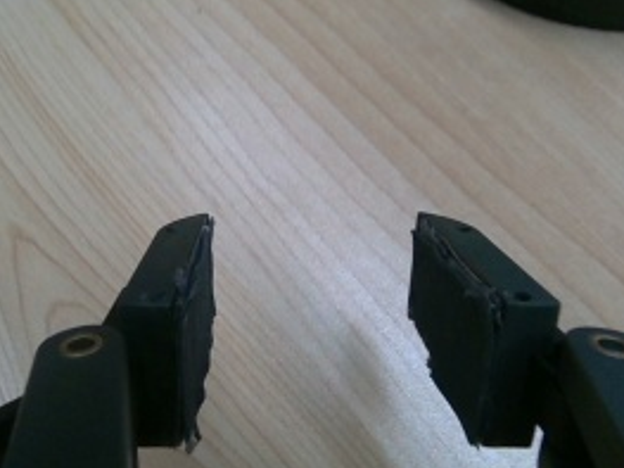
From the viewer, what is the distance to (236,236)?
16.0 cm

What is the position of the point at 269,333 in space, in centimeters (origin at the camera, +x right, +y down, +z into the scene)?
(-1.3, 2.9, 14.9)

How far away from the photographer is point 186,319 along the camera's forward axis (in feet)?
0.240

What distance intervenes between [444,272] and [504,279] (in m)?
0.011

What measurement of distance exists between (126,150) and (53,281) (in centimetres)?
4.9

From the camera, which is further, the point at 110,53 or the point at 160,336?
the point at 110,53

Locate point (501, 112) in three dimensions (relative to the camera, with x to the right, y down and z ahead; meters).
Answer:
(0.063, -0.041, 0.178)

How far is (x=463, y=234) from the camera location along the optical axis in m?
0.094

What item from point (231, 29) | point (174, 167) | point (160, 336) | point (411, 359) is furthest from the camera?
point (231, 29)

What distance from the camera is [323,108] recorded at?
7.00 inches

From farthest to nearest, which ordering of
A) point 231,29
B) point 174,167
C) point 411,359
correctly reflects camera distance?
point 231,29 > point 174,167 > point 411,359

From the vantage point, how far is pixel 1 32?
19.0 cm

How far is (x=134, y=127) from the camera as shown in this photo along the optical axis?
0.573 feet

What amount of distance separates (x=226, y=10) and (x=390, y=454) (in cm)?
16.3

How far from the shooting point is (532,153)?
172 millimetres

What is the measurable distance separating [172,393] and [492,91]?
0.153 metres

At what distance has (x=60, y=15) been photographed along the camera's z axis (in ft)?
0.634

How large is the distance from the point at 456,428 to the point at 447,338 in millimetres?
65

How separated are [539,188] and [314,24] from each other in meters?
0.098

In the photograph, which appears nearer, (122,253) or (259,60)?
(122,253)

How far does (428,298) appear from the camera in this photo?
95mm

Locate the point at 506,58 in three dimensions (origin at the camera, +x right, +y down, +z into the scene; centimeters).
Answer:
(6.8, -6.2, 18.6)

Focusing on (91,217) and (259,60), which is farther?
(259,60)
